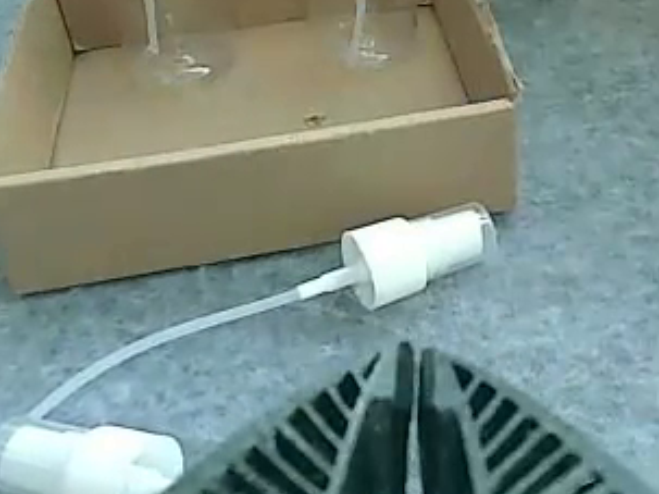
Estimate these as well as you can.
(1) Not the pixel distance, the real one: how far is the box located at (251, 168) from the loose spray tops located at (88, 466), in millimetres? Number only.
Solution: 89
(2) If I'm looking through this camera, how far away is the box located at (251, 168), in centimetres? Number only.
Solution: 27.8
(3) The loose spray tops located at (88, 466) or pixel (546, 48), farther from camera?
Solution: pixel (546, 48)
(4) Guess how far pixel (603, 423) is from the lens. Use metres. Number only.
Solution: 0.239
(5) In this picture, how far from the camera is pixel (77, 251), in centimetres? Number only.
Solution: 29.5
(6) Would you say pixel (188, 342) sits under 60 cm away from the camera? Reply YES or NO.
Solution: YES.
